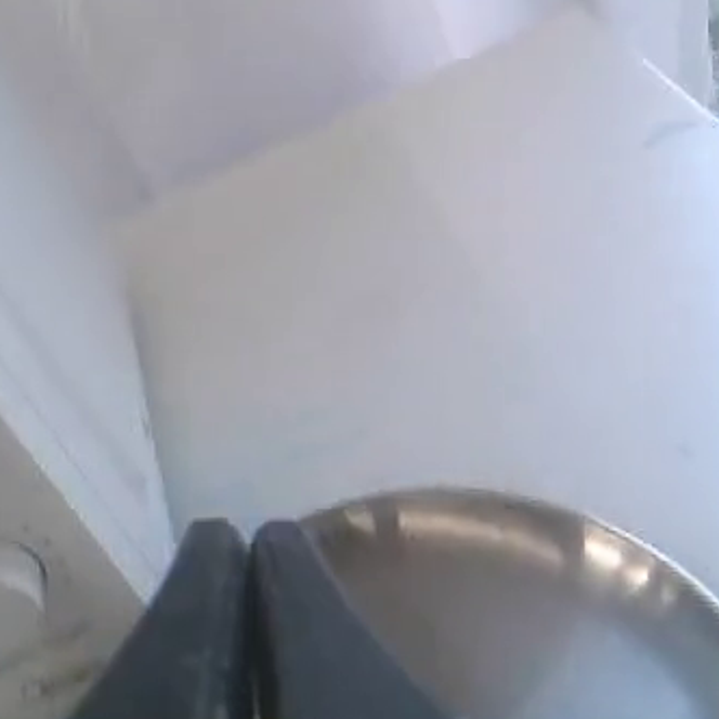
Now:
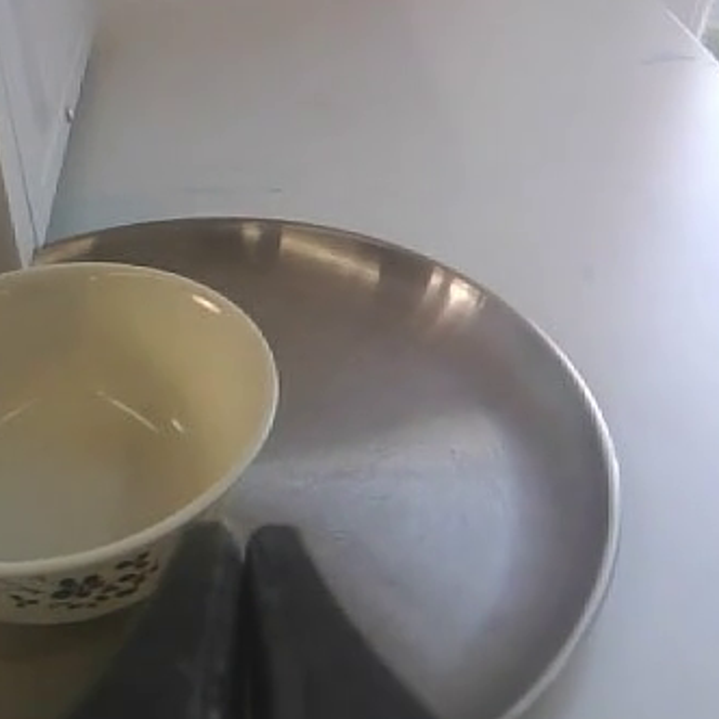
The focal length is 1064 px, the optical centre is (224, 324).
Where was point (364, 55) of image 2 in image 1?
[382, 227]
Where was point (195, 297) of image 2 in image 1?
hidden
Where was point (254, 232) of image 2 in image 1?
[367, 521]
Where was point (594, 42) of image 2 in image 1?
[591, 133]
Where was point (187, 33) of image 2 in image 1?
[208, 257]
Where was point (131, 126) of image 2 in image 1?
[201, 396]
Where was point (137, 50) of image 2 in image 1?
[171, 296]
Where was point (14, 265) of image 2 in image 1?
hidden
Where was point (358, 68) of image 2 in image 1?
[382, 246]
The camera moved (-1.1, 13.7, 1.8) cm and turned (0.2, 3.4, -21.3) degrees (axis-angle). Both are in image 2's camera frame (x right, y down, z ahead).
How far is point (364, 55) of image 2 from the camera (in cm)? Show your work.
In image 1: (382, 227)
Lens distortion: small
Corrected for the turn = (382, 227) rotated by (-0.2, -3.4, 21.3) degrees = (343, 283)
Shift in y = 283 - 55 = 228 px
Pixels from centre = 283 - 324 = -41 px
Depth = (focal length * move down - pixels from centre * move ahead) / shift = (1064 * 13.7 - (-41) * 1.8) / 228 = (14576.8 - (-73.8)) / 228 = 14650.6 / 228 = 64.3 cm
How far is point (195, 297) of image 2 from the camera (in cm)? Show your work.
In image 1: hidden, so can't triangulate
Depth: about 34.8 cm
